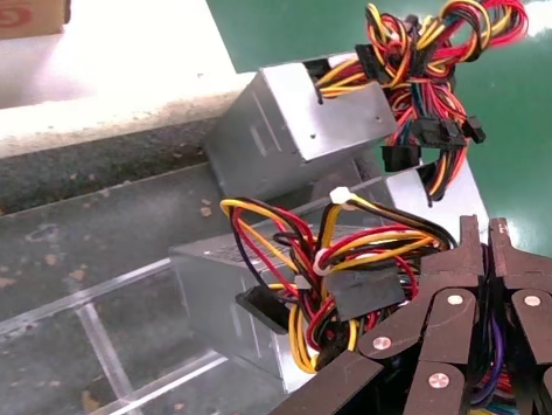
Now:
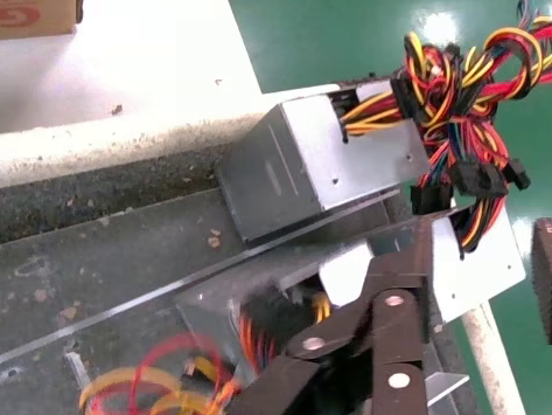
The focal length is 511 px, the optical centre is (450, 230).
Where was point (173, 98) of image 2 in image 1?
[159, 92]
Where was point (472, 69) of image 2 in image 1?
[426, 33]
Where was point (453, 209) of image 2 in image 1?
[420, 165]
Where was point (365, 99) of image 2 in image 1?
[336, 66]
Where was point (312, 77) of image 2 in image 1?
hidden
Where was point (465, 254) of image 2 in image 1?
[432, 202]
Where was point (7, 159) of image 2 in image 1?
[22, 127]
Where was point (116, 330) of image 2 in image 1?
[120, 290]
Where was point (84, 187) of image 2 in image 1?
[85, 163]
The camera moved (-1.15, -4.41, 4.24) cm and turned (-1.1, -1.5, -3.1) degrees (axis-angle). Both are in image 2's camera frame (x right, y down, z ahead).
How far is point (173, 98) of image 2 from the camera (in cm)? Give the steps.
Match in image 1: (159, 92)
Lens distortion: small
With the camera's turn undone = (159, 92) rotated by (1.1, 1.5, 3.1) degrees = (183, 68)
Disparity in y = 68 - 98 = -30 px
Pixels from centre = 68 - 230 = -162 px
Depth = (focal length * move down - pixels from centre * move ahead) / disparity = (511 * (-4.41) - (-162) * 4.24) / (-30) = (-2253.51 - (-686.88)) / (-30) = -1566.63 / (-30) = 52.2 cm
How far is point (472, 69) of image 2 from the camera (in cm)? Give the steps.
Match in image 1: (426, 33)
Lens distortion: small
With the camera's turn undone = (426, 33) rotated by (1.1, 1.5, 3.1) degrees = (450, 21)
Disparity in y = 21 - 69 = -48 px
Pixels from centre = 21 - 230 = -209 px
Depth = (focal length * move down - pixels from centre * move ahead) / disparity = (511 * (-4.41) - (-209) * 4.24) / (-48) = (-2253.51 - (-886.16)) / (-48) = -1367.35 / (-48) = 28.5 cm
